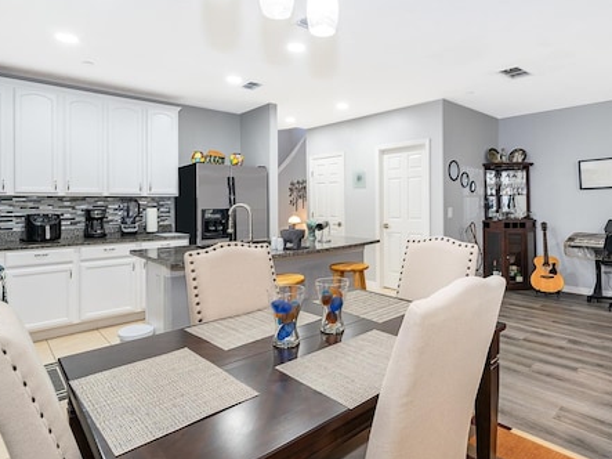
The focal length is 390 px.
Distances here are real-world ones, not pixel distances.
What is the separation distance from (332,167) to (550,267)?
3573 millimetres

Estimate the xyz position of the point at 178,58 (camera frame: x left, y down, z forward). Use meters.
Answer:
(1.13, -1.55, 3.65)

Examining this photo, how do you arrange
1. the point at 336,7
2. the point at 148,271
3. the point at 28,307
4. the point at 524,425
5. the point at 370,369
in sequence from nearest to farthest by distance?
1. the point at 370,369
2. the point at 336,7
3. the point at 524,425
4. the point at 148,271
5. the point at 28,307

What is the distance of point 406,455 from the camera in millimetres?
958

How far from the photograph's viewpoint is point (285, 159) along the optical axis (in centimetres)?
785

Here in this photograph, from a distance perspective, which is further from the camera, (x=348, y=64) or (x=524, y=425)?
(x=348, y=64)

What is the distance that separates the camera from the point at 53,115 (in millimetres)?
4269

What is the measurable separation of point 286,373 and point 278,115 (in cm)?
491

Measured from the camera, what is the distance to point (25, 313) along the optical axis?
3.94m

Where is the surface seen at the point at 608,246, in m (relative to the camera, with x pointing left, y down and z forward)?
(-3.52, 0.20, 4.11)

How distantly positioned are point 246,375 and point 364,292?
1069mm

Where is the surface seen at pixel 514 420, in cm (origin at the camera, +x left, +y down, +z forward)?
(-124, 113, 220)

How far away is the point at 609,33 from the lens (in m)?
2.75

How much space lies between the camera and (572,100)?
4642 millimetres

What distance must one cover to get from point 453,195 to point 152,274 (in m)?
3.73

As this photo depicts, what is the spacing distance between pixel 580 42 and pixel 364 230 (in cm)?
369

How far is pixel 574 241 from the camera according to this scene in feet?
14.9

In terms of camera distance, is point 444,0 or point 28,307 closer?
point 444,0

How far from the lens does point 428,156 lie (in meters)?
4.89

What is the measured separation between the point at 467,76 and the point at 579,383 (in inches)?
119

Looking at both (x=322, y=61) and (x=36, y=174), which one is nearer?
(x=322, y=61)

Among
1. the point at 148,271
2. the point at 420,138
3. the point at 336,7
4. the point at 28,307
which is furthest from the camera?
the point at 420,138

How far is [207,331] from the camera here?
1.69 meters
